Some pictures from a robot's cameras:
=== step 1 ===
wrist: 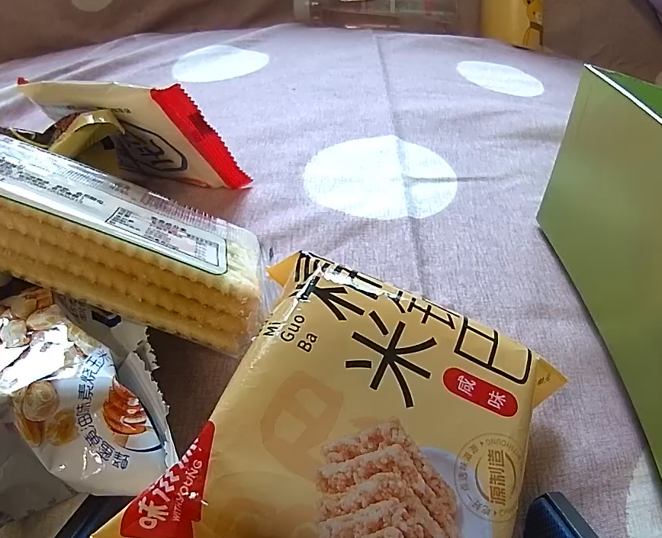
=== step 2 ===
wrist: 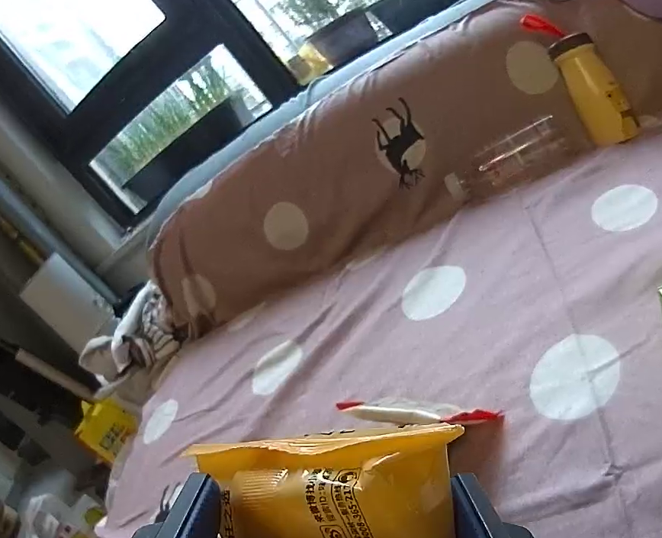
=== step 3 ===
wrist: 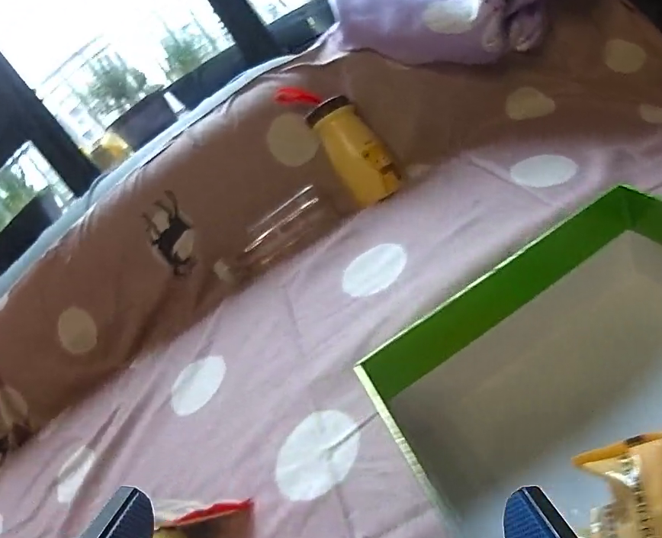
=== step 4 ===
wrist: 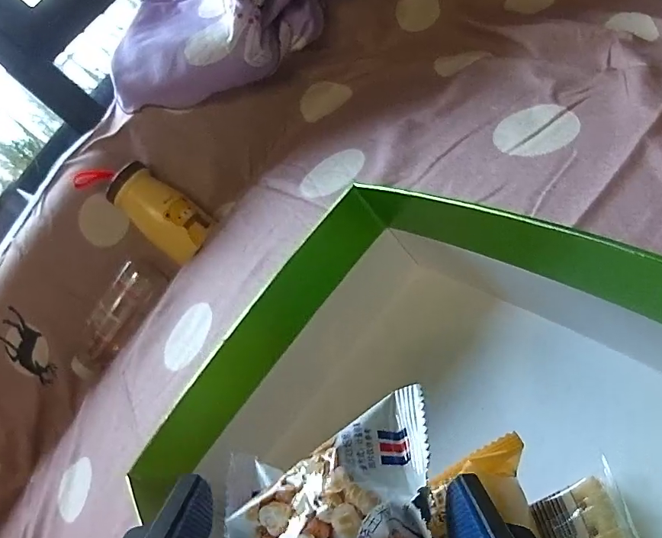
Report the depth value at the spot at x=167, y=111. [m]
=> Close to 0.530 m.
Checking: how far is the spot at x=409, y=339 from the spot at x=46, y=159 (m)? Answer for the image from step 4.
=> They're about 1.219 m apart.
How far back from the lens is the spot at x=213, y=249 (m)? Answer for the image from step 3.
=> The camera is 0.604 m from the spot at x=213, y=249.
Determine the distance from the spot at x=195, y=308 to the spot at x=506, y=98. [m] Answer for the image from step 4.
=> I'd say 0.340 m.
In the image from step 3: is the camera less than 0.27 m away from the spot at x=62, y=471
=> no
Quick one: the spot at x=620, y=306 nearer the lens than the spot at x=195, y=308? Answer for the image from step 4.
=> yes
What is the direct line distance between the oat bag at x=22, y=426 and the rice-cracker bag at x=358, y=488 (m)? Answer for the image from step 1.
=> I'd say 0.064 m.
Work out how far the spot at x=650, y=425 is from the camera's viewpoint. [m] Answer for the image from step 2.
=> Approximately 0.219 m.
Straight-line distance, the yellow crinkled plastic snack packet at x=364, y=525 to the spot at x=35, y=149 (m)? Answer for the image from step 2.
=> About 1.510 m, straight-line.
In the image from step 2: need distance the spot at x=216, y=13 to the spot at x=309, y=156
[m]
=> That's roughly 0.738 m.
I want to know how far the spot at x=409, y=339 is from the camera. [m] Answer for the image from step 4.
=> About 0.254 m from the camera.
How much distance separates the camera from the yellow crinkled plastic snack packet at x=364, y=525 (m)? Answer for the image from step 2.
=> I'd estimate 0.089 m.
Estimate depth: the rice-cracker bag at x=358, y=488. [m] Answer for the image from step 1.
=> The depth is 0.071 m.
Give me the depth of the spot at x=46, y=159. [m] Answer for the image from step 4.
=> Approximately 1.094 m.
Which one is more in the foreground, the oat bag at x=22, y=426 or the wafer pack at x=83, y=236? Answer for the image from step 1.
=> The oat bag is in front.
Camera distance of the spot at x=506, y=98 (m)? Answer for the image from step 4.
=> Depth: 0.365 m.
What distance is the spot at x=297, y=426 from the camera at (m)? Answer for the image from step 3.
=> About 0.333 m.
